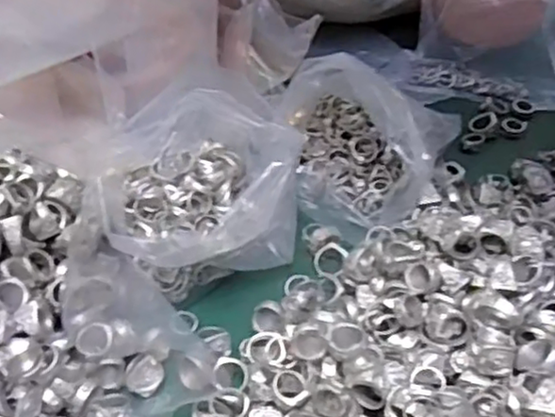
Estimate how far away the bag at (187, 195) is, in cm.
53.5
